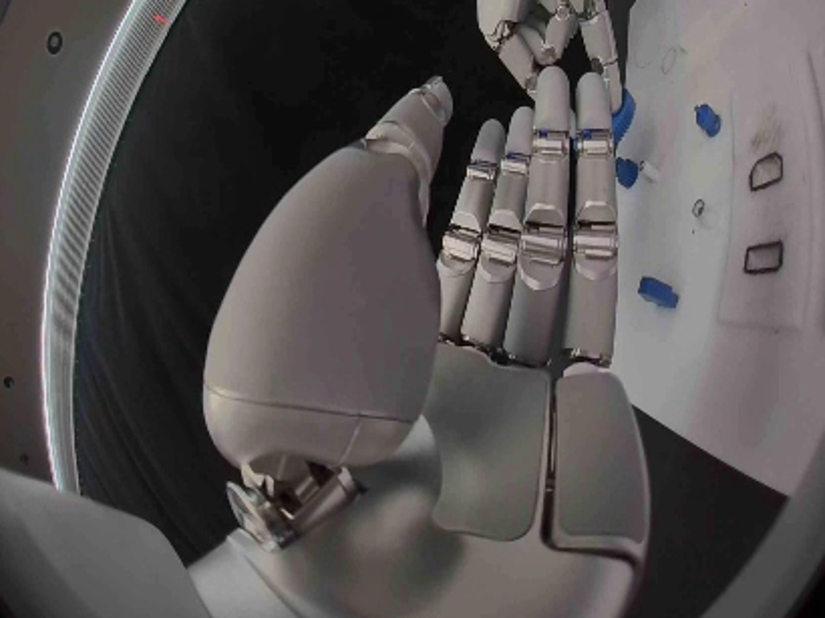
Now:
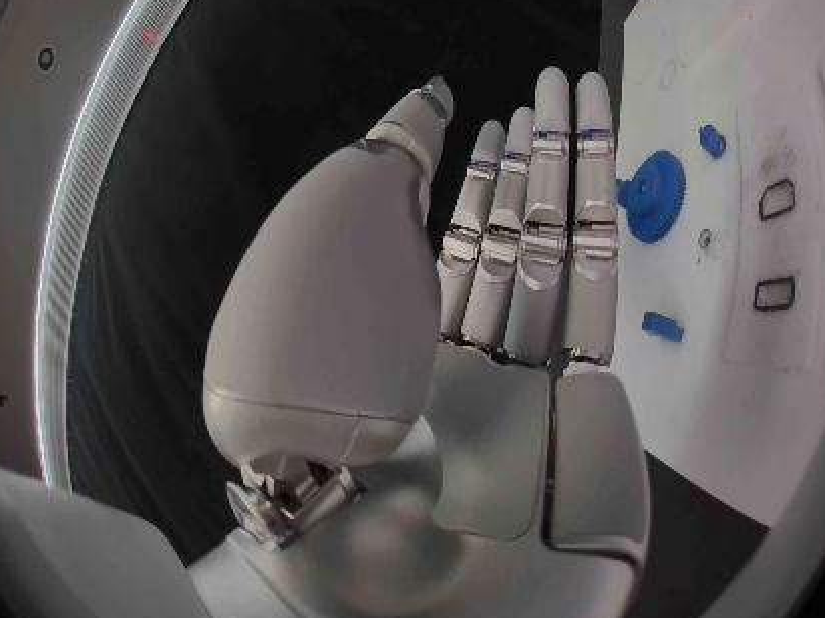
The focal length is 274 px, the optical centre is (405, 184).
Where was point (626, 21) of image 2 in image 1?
[632, 8]
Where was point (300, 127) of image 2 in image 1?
[309, 107]
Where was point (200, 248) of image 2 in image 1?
[209, 226]
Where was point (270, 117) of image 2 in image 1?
[279, 98]
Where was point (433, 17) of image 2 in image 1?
[441, 1]
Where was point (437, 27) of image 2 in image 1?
[445, 11]
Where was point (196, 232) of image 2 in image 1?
[205, 211]
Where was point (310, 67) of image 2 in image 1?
[319, 48]
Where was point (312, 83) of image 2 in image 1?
[321, 64]
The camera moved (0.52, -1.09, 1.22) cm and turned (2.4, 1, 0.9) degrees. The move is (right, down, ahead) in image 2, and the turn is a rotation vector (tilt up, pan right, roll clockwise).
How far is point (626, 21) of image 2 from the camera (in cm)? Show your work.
Match in image 1: (632, 8)
Lens distortion: too large to triangulate
Estimated depth ~ 27.5 cm
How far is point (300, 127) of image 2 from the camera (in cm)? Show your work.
Match in image 1: (309, 107)
Lens distortion: too large to triangulate
Estimated depth ~ 63.5 cm
